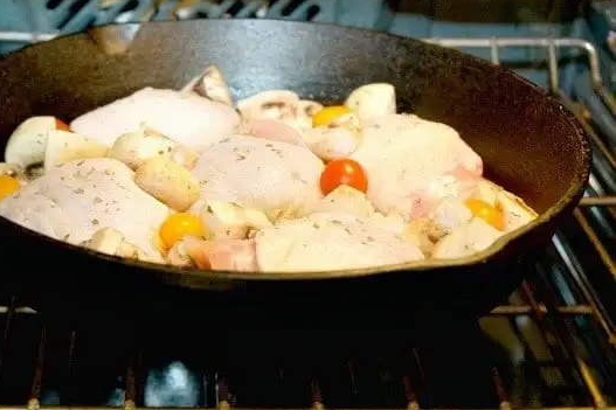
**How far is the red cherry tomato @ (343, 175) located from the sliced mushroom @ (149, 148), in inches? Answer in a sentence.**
That's roughly 3.5in.

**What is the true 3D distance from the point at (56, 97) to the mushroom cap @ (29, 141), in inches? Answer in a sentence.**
My estimate is 1.9in.

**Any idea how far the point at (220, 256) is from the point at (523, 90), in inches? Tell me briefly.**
Around 7.3in.

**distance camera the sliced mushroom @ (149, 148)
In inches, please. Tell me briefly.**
Somewhere near 22.3in.

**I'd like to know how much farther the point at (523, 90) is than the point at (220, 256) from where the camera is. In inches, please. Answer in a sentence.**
The point at (523, 90) sits 3.8in further back.

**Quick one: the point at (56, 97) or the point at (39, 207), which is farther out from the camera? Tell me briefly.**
Farther: the point at (56, 97)

